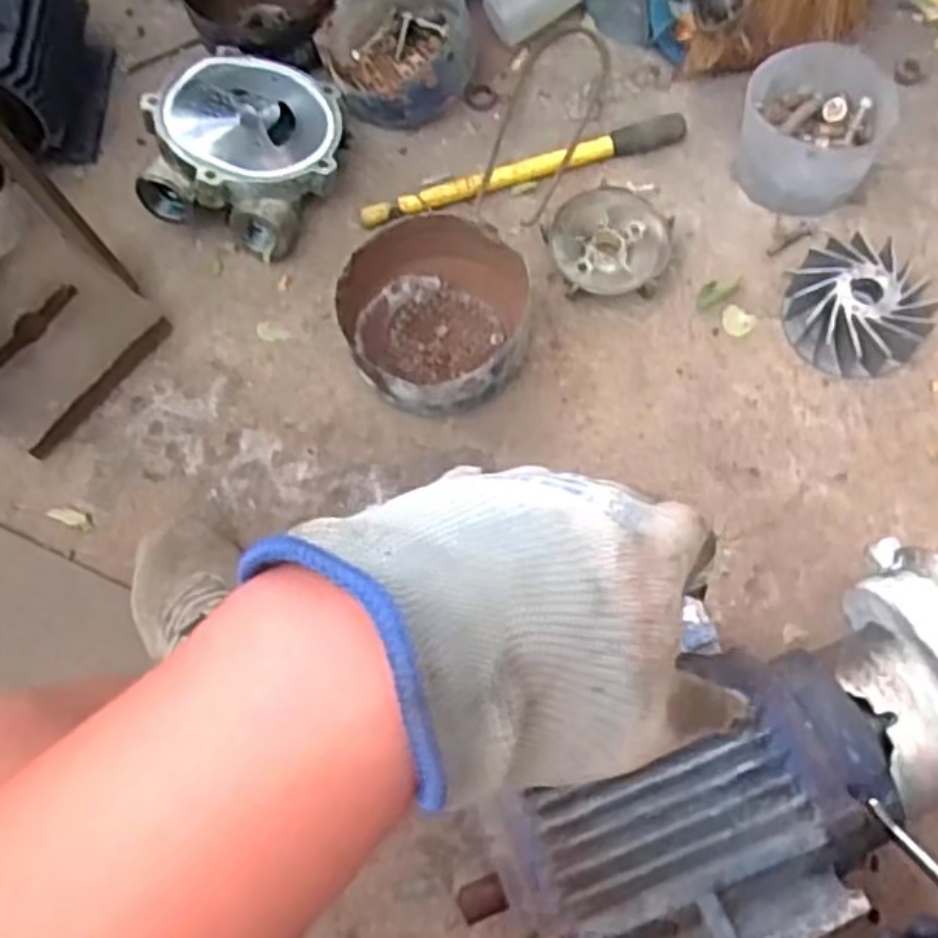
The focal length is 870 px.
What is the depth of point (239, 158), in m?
0.88
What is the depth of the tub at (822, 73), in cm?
91.6
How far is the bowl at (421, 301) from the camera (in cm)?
87.2
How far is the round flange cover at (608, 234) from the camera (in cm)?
91.7
